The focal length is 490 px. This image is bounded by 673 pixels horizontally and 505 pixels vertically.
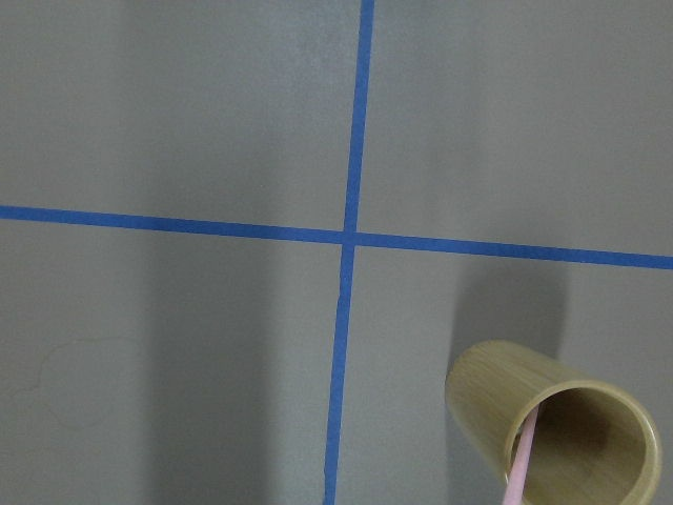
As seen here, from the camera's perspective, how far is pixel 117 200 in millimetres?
369

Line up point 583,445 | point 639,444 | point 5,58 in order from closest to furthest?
1. point 639,444
2. point 583,445
3. point 5,58

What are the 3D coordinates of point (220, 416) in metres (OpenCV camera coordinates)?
(-0.089, 0.126, 0.370)

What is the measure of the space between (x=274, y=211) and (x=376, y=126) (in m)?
0.101

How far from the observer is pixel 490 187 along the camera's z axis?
1.221ft

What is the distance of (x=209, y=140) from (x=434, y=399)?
261mm

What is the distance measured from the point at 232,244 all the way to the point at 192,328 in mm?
71

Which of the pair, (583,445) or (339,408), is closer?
(583,445)

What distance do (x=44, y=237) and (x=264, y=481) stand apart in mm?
250

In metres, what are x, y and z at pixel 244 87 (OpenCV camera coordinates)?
(-0.071, -0.124, 0.370)

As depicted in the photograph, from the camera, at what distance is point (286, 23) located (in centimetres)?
37.0

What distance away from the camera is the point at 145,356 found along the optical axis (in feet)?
1.213

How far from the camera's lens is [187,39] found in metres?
0.369

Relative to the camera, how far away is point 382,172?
1.218ft

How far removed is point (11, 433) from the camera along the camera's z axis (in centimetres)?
36.9

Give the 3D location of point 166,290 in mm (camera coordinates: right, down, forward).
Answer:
(-130, 30, 370)

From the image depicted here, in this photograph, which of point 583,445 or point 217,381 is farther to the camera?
point 217,381

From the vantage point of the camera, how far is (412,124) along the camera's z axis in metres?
0.371

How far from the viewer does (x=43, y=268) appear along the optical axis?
0.369 metres

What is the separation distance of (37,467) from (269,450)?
0.584ft

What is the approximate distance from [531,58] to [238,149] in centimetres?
23.5

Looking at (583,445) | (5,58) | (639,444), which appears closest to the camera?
(639,444)

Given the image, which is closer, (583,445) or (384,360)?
(583,445)
